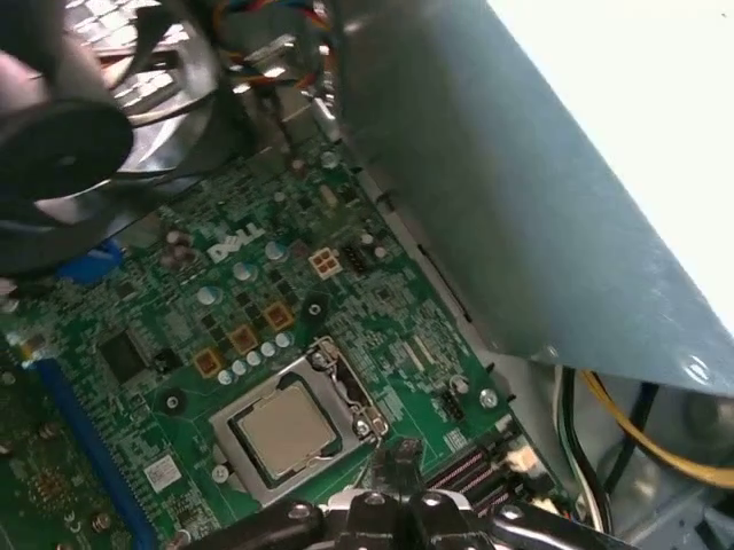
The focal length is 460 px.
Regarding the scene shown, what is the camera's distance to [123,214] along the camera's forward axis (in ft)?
0.517

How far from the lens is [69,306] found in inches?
8.09

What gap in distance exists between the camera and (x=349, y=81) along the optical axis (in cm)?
17.0

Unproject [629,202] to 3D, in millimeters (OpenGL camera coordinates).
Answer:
(41, 12, -71)

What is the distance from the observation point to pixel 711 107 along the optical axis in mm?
70

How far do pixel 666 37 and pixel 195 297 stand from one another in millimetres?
191

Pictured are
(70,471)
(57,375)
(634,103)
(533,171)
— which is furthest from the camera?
(57,375)

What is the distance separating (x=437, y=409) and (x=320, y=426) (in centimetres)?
5.3

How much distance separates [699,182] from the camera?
6.9 cm

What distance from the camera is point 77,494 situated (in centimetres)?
17.1

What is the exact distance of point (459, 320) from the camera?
0.707 ft

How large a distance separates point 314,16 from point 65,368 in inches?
7.14

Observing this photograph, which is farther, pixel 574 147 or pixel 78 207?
pixel 78 207

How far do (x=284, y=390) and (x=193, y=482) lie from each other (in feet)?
0.191

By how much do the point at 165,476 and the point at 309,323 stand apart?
0.092m

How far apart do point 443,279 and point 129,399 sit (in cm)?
15.3

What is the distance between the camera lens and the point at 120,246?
8.13 inches

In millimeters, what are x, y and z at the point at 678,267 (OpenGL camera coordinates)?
(48, 2, -69)

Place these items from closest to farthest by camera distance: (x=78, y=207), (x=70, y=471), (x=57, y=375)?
(x=78, y=207), (x=70, y=471), (x=57, y=375)

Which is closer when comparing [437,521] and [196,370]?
[437,521]

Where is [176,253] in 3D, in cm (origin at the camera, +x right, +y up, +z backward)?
(-8.3, 1.2, -19.8)

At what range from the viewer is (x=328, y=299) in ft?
0.684

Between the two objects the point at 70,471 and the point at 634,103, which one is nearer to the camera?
the point at 634,103
